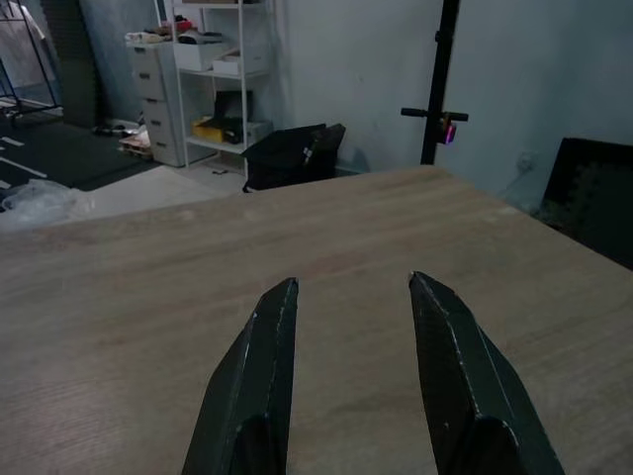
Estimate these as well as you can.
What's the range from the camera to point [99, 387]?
That's 29.9 cm.
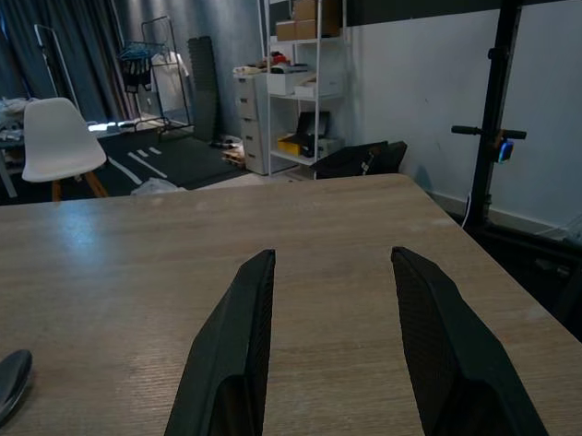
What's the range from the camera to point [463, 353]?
That's 6.8 cm.
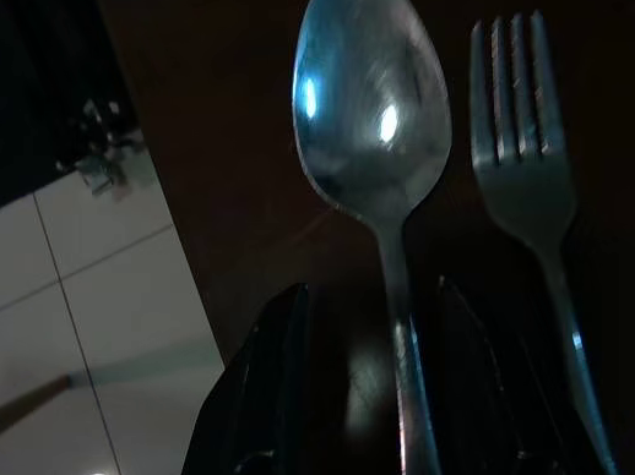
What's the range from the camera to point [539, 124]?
That's 11.7 cm.
